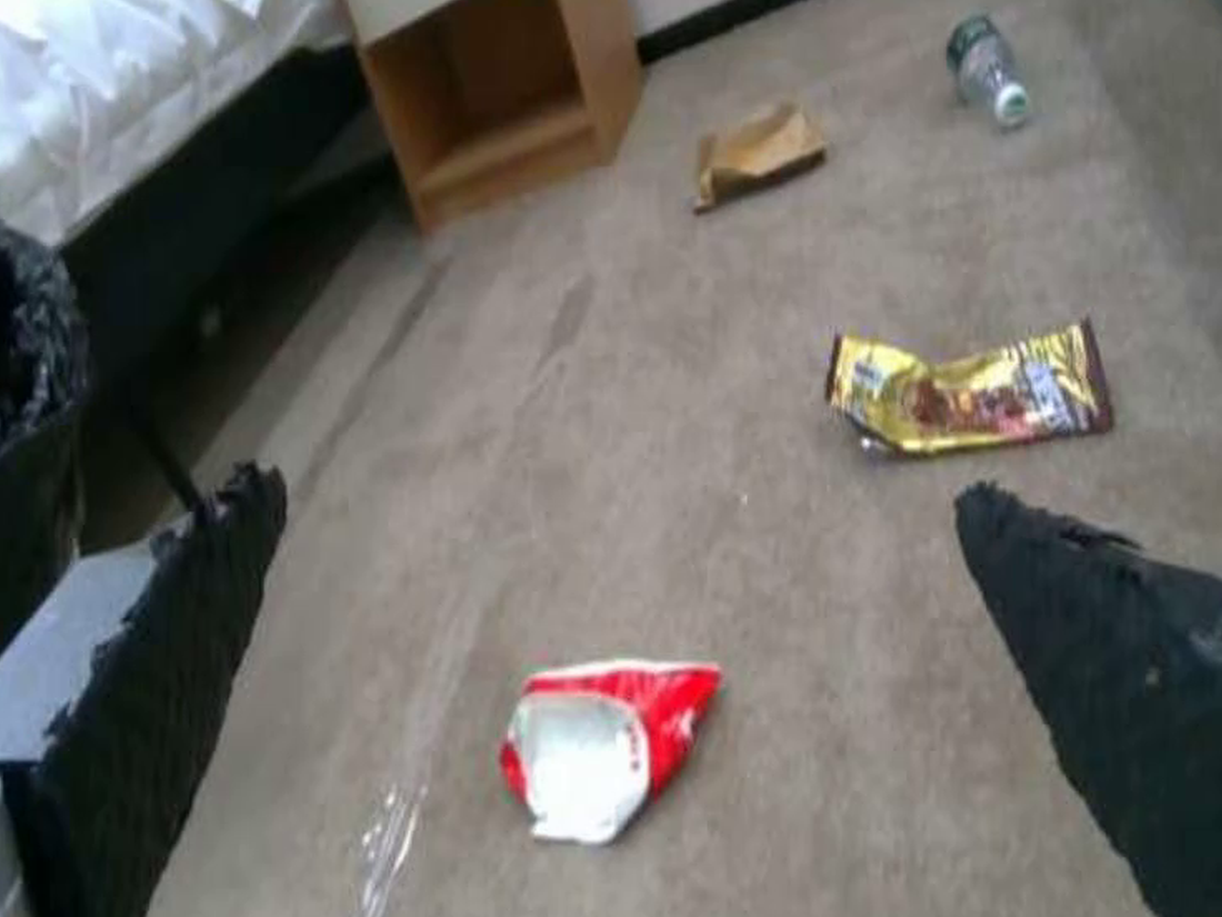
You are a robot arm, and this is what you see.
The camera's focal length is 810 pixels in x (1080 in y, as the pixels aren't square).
<question>Give the depth of the gold-brown wrapper relative to the camera. Tell me briefly.</question>
<answer>It's 64.5cm away.</answer>
<question>How long is the small bottle physically? Tell me briefly.</question>
<answer>Probably 14.1cm.</answer>
<question>Compare the small bottle with the red-and-white packet: which one is closer to the camera? Tell me briefly.</question>
<answer>Going with the red-and-white packet.</answer>
<question>Roughly how far is the gold-brown wrapper from the red-and-white packet in the actual scene? Tell me briefly.</question>
<answer>About 36.7cm apart.</answer>
